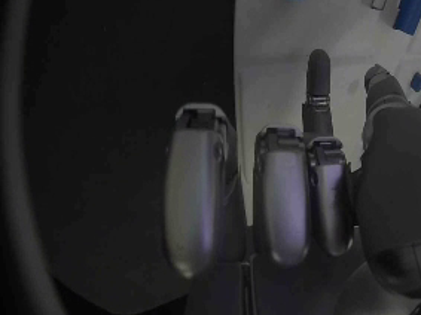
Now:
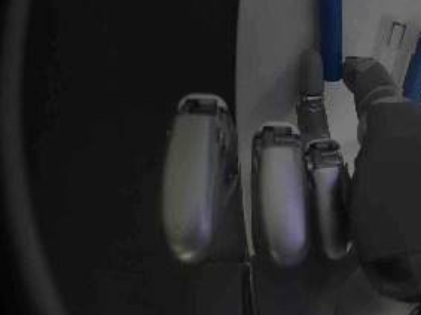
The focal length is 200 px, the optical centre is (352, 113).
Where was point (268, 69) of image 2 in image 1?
out of view
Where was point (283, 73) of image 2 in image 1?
out of view
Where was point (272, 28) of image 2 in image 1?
out of view
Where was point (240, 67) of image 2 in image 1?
out of view
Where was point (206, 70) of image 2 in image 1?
out of view
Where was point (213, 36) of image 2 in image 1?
out of view
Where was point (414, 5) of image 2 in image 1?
out of view
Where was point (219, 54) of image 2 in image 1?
out of view
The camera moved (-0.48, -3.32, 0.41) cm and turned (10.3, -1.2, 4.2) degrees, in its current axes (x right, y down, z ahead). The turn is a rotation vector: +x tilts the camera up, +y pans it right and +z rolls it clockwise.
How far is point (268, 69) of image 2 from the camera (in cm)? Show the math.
In image 1: out of view, so can't triangulate
Estimated depth ≈ 11.9 cm
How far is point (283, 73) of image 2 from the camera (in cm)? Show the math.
In image 1: out of view, so can't triangulate
Estimated depth ≈ 12.7 cm
